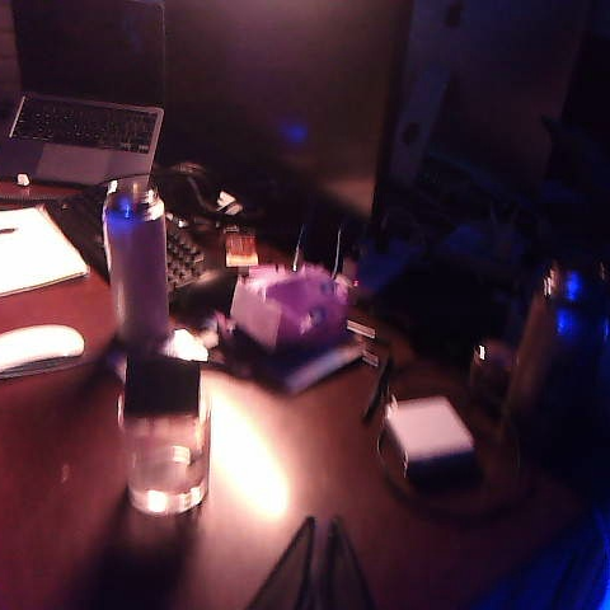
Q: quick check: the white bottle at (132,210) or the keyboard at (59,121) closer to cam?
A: The white bottle is nearer the lens.
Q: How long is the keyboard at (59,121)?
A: About 28.0 cm.
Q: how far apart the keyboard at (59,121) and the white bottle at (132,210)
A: It comes to 75.8 cm.
